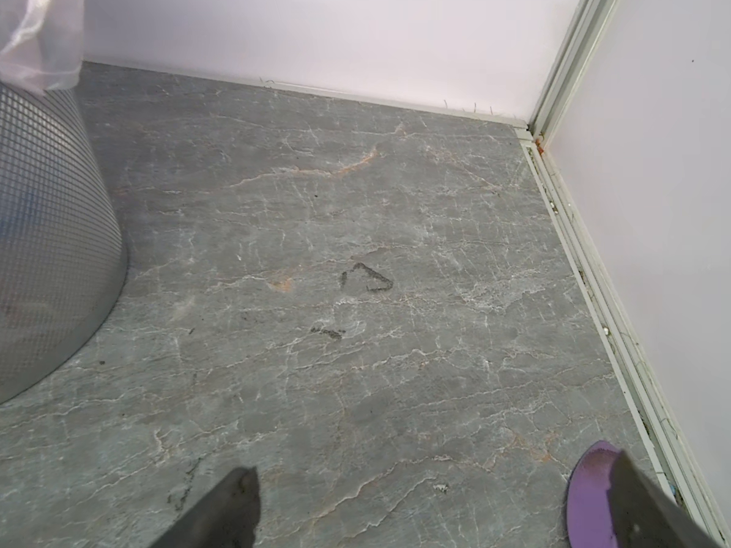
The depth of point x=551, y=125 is 61.9 cm.
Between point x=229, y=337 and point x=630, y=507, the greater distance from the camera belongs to point x=229, y=337.
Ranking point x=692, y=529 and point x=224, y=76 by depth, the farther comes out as point x=224, y=76.
